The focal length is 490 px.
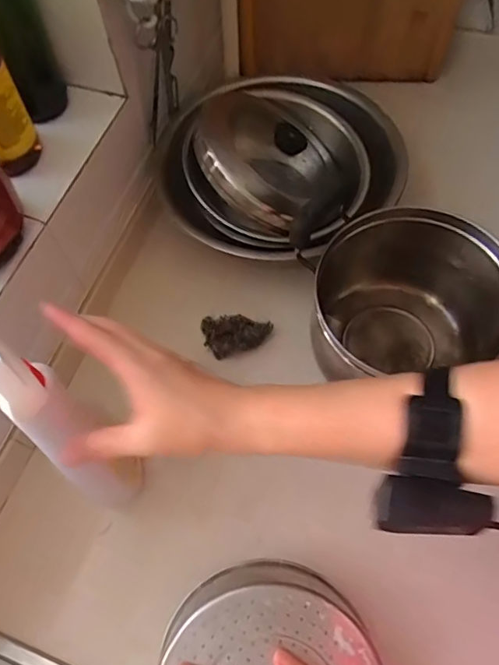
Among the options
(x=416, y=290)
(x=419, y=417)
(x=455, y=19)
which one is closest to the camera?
(x=419, y=417)

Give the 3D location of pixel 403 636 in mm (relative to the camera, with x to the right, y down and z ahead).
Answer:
(159, 313, 482)

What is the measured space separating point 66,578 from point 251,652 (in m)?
0.239

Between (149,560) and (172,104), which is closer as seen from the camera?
(149,560)

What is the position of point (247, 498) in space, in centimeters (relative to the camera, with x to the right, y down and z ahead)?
(-0.3, 18.7, 53.4)

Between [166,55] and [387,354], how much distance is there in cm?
45.4

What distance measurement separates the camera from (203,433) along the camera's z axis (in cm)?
32.2

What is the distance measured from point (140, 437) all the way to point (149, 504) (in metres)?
0.252

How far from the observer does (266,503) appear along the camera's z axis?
1.746ft

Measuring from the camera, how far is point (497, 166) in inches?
38.44

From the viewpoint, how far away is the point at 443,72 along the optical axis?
2.906 ft

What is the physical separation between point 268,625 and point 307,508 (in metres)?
0.169

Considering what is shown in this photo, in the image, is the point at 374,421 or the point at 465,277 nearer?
the point at 374,421

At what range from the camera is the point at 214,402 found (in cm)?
32.5

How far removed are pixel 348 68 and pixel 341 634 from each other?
880 mm

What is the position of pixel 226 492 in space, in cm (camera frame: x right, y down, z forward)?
(-2.6, 18.2, 53.8)

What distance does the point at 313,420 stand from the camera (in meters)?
0.322

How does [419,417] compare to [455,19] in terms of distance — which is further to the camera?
[455,19]

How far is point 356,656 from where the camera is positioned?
1.207 ft

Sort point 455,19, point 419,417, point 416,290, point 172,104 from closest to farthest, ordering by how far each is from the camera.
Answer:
1. point 419,417
2. point 416,290
3. point 172,104
4. point 455,19

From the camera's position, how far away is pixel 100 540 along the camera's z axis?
1.713 ft

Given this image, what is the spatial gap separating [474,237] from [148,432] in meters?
0.409

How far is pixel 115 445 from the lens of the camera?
321 millimetres
